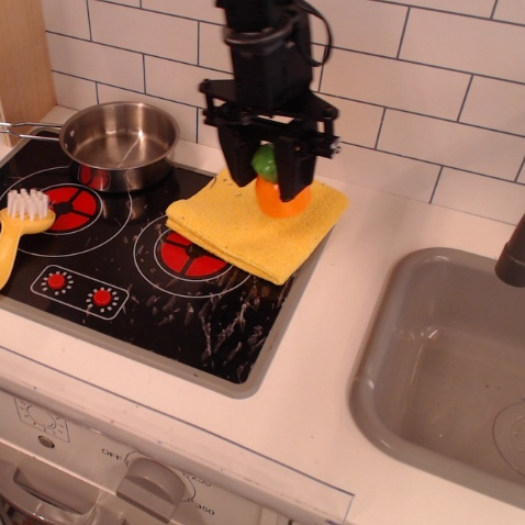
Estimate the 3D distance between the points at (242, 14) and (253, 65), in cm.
2.9
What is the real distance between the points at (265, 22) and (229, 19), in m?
0.021
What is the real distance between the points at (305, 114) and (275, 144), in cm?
2.9
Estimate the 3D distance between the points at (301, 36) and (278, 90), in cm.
3.4
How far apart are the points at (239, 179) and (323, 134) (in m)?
0.080
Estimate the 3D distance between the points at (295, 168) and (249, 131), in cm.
4.3
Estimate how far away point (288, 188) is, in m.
0.422
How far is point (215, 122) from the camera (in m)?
0.434
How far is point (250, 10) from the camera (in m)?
0.369
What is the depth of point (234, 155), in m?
0.442
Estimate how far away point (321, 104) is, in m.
0.391
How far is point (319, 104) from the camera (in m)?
0.392
